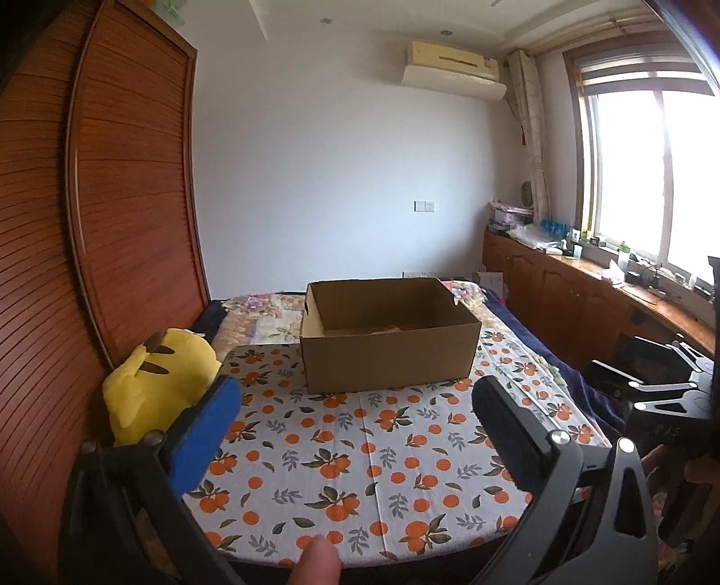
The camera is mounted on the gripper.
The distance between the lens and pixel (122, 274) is 0.60 m.
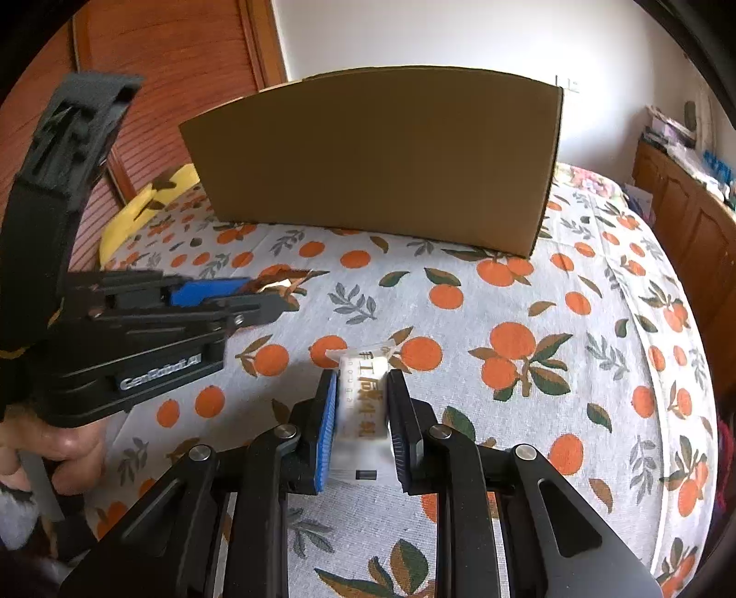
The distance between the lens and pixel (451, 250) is 0.19 m.
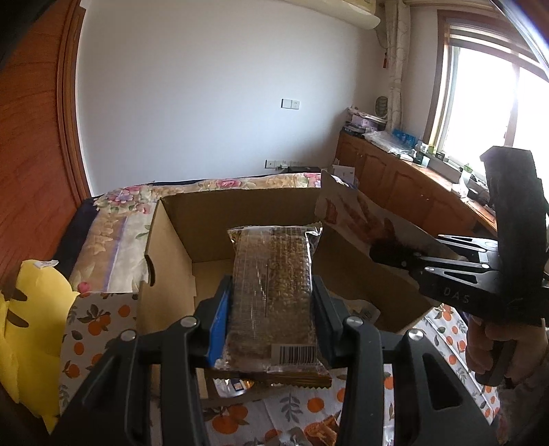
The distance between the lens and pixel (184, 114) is 1.43 m.
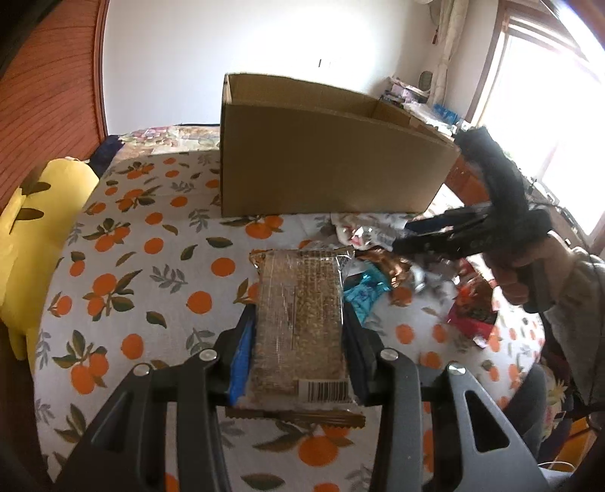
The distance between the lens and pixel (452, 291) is 0.23 m.
